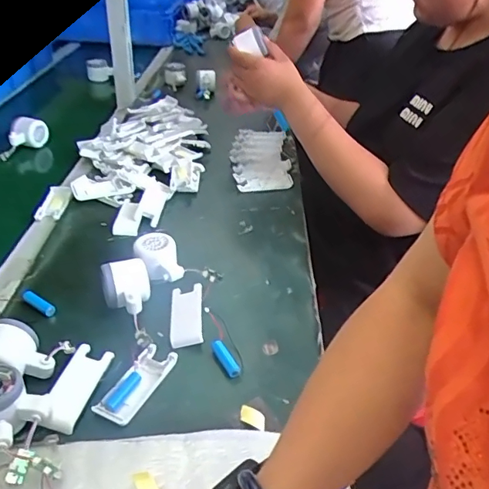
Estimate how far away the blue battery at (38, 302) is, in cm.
64.8
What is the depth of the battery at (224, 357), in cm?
57.1
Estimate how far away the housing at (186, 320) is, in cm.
62.5
